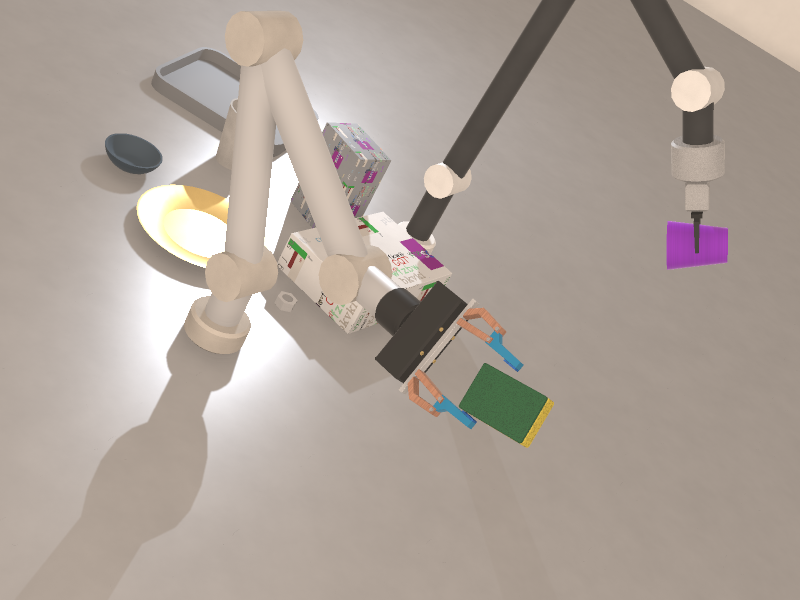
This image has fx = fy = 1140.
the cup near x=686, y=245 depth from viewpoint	1.55 meters.
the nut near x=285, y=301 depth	1.56 meters.
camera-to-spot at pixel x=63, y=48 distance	1.86 meters.
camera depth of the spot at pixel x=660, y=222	2.40 meters.
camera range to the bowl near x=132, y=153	1.69 meters.
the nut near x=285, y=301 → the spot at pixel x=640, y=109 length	1.66 meters.
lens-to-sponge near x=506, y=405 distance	1.19 meters.
